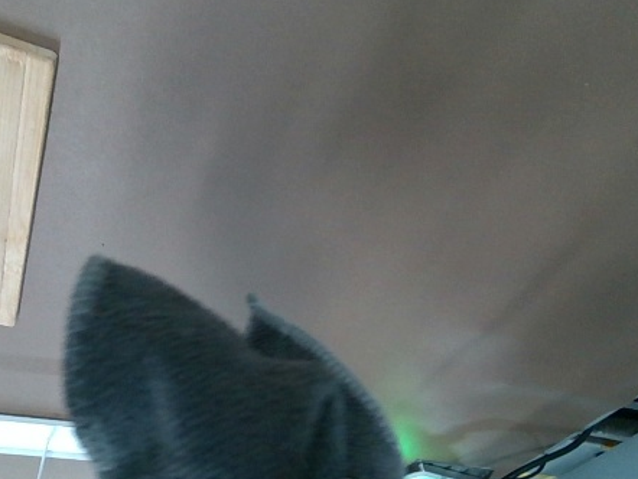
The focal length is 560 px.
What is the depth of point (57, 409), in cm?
80.8
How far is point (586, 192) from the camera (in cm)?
52.4
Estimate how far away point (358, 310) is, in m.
0.653
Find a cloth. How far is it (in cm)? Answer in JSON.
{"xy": [224, 436], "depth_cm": 14.4}
